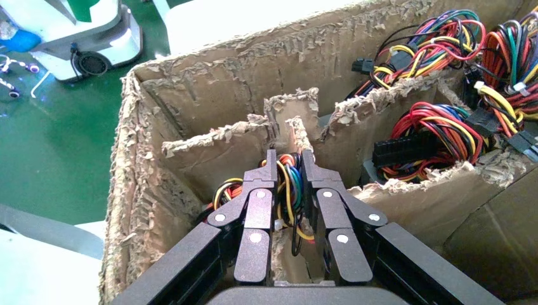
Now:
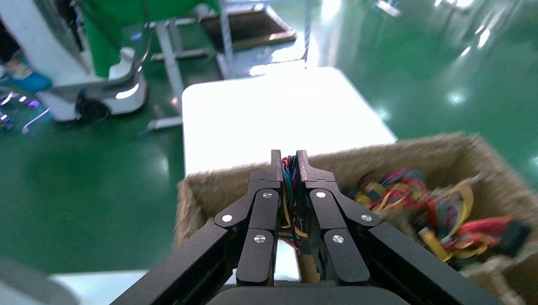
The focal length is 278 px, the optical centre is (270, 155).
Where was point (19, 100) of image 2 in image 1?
[19, 65]
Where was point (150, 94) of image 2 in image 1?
[146, 38]
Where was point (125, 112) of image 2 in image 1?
[125, 62]
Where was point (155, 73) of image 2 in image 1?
[147, 15]
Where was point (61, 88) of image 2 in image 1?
[52, 43]
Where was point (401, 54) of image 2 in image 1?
out of view
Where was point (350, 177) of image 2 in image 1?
[364, 45]
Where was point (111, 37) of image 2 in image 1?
out of view
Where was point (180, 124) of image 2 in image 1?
hidden
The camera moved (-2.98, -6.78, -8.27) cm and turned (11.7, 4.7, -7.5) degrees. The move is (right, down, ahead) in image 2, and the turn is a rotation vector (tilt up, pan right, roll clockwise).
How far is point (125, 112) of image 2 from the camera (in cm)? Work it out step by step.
In image 1: (125, 62)
Lens distortion: small
Without the rotation = (125, 62) rotated by (-11.7, -4.7, 7.5) degrees = (113, 100)
Parallax in x = 113 - 125 = -12 px
Pixels from centre = 113 - 270 = -157 px
Depth = (focal length × move right - pixels from centre × move ahead) / parallax = (278 × (-2.98) - (-157) × (-8.27)) / (-12) = (-828.44 - 1298.39) / (-12) = -2126.83 / (-12) = 177.2 cm
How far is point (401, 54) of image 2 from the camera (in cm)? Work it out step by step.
In image 1: out of view, so can't triangulate
Estimated depth ≈ 235.4 cm
